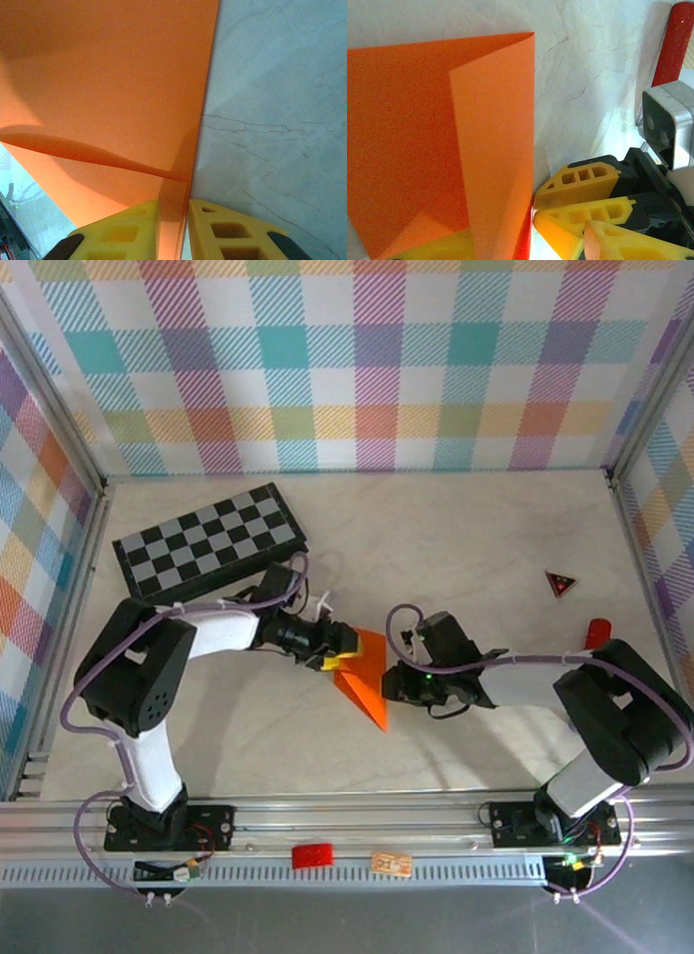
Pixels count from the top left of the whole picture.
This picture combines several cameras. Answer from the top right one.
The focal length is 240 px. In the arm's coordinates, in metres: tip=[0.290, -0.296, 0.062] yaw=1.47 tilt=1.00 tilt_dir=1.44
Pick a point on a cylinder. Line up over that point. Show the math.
Cylinder: at (676, 37)
Going straight down, the gripper lands at: (463, 194)
Error right in the image ≈ 0.416 m
Error up in the image ≈ 0.045 m
Image right, in the arm's axes = (cos(yaw), sin(yaw)) = (cos(1.47), sin(1.47)) = (0.101, 0.995)
Image up, in the arm's axes = (-sin(yaw), cos(yaw)) = (-0.995, 0.101)
Move = error right × image right + error up × image up = 0.416 × (0.101, 0.995) + 0.045 × (-0.995, 0.101) = (-0.003, 0.418) m
Target = tip + move = (0.290, -0.296) + (-0.003, 0.418) = (0.287, 0.122) m
Distance to move = √((-0.003)² + 0.418²) = 0.418 m
Lined up already (within 0.02 m)? 0.418 ≥ 0.02, so no
